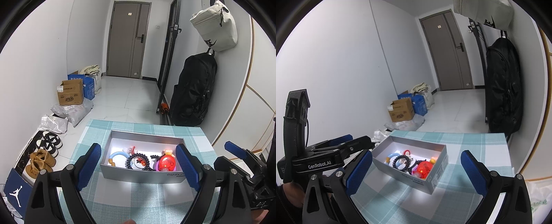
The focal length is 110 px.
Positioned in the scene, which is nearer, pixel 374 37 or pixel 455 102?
pixel 374 37

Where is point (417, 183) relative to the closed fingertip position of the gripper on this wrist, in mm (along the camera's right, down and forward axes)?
(0, 85, 46)

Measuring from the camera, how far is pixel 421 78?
2.014 meters

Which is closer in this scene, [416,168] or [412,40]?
[416,168]

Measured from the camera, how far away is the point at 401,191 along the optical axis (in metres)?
0.203

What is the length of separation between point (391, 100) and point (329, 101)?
0.809m

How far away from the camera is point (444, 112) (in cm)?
146.7

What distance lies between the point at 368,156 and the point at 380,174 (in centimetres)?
21.8

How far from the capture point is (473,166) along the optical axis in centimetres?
7.4

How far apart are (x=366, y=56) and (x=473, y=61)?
2.060m

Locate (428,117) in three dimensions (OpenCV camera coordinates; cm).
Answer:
(15.8, -3.3, 148.3)

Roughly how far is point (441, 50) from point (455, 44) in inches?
14.53

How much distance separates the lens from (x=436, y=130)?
114.1cm

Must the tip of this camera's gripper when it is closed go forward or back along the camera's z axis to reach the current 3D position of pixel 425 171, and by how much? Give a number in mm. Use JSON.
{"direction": "forward", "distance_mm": 90}

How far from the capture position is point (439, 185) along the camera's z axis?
195 millimetres

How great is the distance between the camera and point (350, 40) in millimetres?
747

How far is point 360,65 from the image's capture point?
36.83 inches

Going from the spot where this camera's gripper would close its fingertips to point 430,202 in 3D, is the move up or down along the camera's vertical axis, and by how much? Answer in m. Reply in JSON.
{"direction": "down", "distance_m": 0.127}

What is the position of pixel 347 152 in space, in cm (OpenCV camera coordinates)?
(-8.6, 4.1, 10.7)

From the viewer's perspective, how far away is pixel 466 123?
3.604ft

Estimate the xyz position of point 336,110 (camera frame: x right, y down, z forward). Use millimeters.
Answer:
(-757, -87, 786)

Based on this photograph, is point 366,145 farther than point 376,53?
No

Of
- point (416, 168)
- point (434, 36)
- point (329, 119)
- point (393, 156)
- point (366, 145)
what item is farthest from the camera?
point (434, 36)

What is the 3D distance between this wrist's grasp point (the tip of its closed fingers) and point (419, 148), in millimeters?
153

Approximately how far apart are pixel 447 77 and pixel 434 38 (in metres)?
1.039

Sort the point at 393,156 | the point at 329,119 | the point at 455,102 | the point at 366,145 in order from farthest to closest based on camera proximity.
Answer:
the point at 455,102 > the point at 329,119 > the point at 393,156 > the point at 366,145

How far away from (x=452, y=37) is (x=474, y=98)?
4.864 feet
